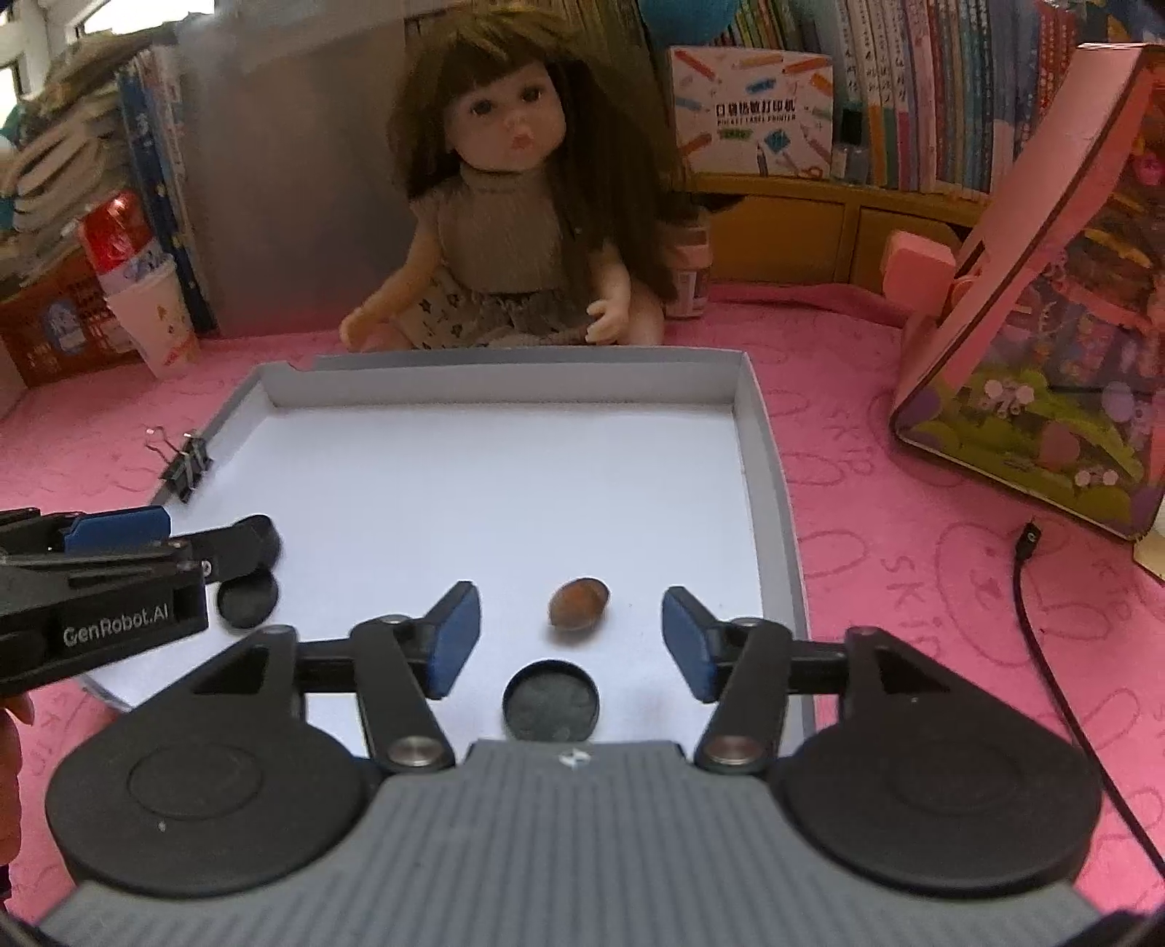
Q1. Which is nearer to us in this shot, the black binder clip at (186, 467) or the black upturned lid at (250, 596)?
A1. the black upturned lid

Q2. Which is nearer in depth, the doll at (510, 219) or the white tray at (765, 452)?
A2. the white tray

Q3. How broad is the brown nut at (577, 602) in cm? Roughly is fine. Don't use digits.
A3. two centimetres

Q4. At what distance from the camera does the brown nut at (577, 602) appear in cm? Roughly is fine. Don't use digits.
A4. twenty centimetres

Q5. From the black binder clip at (186, 467), how far is the brown nut at (577, 602) in cm? Roughly is fine. Don't use digits.
A5. twenty-three centimetres

